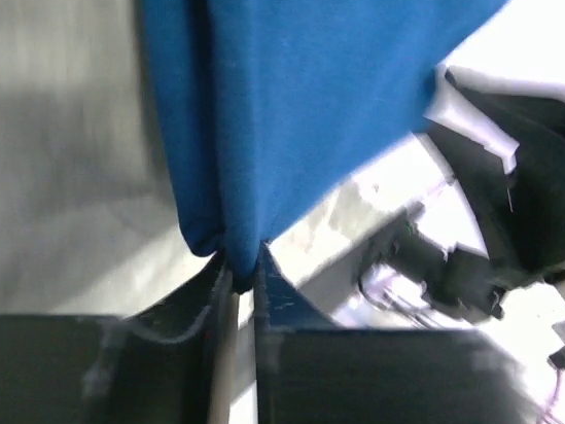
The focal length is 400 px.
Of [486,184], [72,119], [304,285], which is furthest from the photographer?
[304,285]

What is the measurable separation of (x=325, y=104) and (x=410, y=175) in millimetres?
302

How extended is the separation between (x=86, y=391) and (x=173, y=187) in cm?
10.7

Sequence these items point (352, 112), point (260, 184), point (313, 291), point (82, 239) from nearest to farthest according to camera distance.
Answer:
point (82, 239) → point (260, 184) → point (352, 112) → point (313, 291)

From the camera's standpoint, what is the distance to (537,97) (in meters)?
0.25

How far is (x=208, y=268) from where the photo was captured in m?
0.11

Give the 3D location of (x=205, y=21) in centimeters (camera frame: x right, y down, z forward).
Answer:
(-2.1, -5.2, 10.6)

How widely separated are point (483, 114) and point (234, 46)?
18.6 centimetres

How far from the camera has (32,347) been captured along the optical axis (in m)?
0.03

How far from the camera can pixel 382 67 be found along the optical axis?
0.20 metres

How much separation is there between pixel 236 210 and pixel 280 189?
57 mm

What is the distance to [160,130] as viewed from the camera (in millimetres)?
124

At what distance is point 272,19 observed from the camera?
0.417ft

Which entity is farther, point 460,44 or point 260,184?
point 460,44

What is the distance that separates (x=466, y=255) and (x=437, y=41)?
13.40 inches

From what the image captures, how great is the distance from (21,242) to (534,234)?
10.27 inches

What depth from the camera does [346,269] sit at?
44.5cm

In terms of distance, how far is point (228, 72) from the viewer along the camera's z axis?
114 mm

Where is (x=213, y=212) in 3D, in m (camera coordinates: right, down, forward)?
(-0.024, 0.000, 0.141)

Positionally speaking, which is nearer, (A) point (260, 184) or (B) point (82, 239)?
(B) point (82, 239)

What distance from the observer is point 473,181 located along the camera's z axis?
27.1 cm

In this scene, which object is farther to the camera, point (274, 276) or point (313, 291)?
point (313, 291)

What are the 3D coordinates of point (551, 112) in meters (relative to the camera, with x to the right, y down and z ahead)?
(0.159, -0.059, 0.243)
